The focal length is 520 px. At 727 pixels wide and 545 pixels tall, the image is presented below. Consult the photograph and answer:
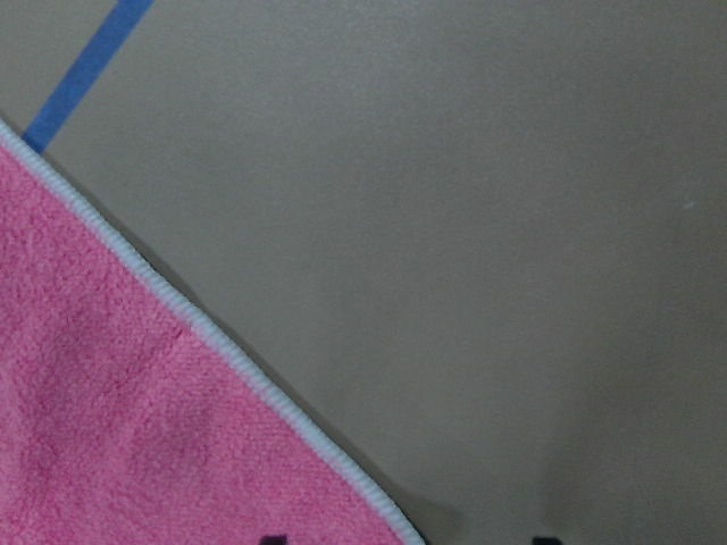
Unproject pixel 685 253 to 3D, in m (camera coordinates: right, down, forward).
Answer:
(0.088, -0.005, 0.143)

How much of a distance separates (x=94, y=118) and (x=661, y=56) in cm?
17.6

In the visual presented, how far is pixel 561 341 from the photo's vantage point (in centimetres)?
15.2

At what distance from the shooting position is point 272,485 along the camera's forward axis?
0.569 feet

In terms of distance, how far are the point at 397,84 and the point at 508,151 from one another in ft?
0.13

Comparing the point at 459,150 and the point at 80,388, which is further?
the point at 80,388

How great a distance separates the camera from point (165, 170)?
0.17 metres

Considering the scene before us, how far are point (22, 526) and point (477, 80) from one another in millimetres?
227

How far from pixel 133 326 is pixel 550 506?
147mm

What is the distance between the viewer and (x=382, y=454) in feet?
0.55

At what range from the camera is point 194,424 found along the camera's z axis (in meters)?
0.18

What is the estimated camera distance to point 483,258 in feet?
0.51

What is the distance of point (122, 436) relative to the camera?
7.29 inches

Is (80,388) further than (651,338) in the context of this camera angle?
Yes

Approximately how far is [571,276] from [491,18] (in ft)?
0.25

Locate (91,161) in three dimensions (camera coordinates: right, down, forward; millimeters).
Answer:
(-93, -37, 180)

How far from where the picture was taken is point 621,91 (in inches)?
5.63

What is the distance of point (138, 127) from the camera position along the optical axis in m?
0.17

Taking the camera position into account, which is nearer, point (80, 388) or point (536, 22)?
point (536, 22)

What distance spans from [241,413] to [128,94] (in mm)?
113

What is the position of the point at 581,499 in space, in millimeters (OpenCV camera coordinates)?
(64, 68, 155)
